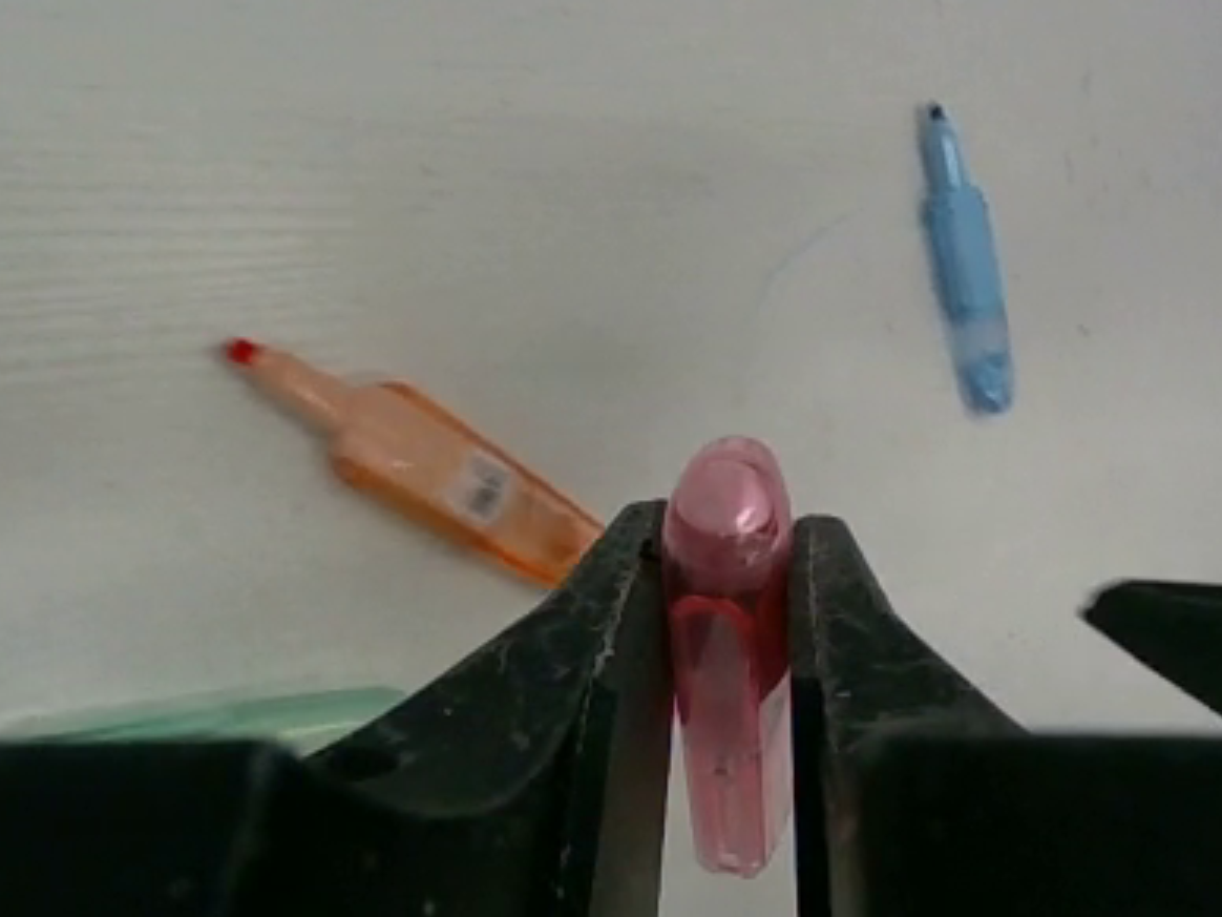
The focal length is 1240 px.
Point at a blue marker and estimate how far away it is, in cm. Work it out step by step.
Position in the image: (955, 212)
Edge pixels: (931, 105), (997, 410)
Size in the image = sqrt((997 - 931)**2 + (410 - 105)**2) = 312 px
True size ~ 11.5 cm
Distance = focal length * true size / size in the image = 1240 * 11.5 / 312 = 45.7 cm
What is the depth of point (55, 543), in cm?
25.0
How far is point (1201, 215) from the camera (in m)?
0.605
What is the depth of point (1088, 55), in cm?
53.7
